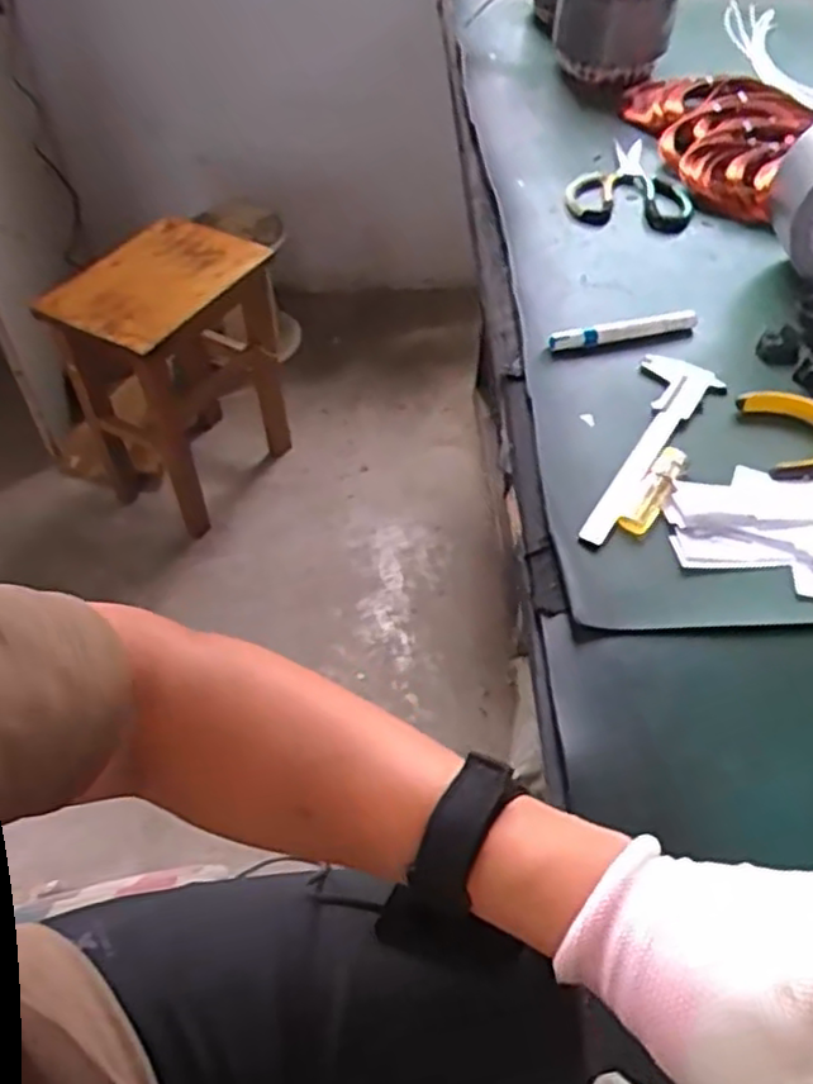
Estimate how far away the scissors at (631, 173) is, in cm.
92.3
